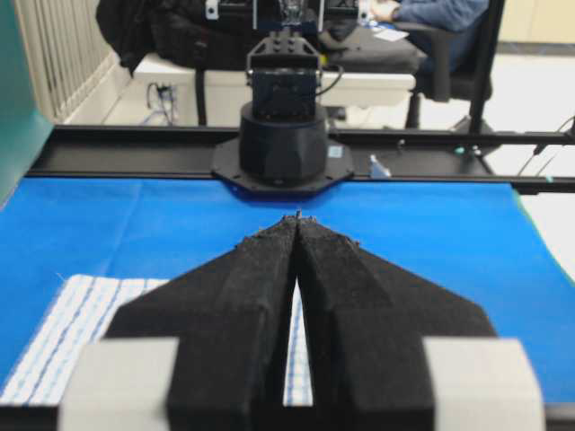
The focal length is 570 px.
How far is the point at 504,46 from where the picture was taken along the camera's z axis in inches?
155.96

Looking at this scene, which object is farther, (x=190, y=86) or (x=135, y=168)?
(x=190, y=86)

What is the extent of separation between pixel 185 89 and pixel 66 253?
106.7cm

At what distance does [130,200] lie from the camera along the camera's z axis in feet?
2.572

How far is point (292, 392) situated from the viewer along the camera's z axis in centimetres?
48.4

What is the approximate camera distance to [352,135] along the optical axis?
0.956 meters

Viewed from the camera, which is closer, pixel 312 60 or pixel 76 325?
pixel 76 325

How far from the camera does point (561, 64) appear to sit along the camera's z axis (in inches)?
148.79

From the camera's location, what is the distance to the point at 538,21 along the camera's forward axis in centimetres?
387.2

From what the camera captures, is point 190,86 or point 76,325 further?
point 190,86

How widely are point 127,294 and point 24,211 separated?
0.805 ft

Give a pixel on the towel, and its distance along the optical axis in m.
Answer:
(73, 331), 0.561 m

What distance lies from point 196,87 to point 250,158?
88.8 centimetres

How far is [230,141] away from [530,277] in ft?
1.584

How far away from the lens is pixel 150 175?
2.770 feet

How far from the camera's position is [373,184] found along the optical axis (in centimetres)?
82.9

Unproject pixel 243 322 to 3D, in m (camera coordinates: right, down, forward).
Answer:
(-0.005, 0.015, 0.078)

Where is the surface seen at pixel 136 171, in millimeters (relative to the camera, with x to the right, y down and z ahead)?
(-212, -59, 857)
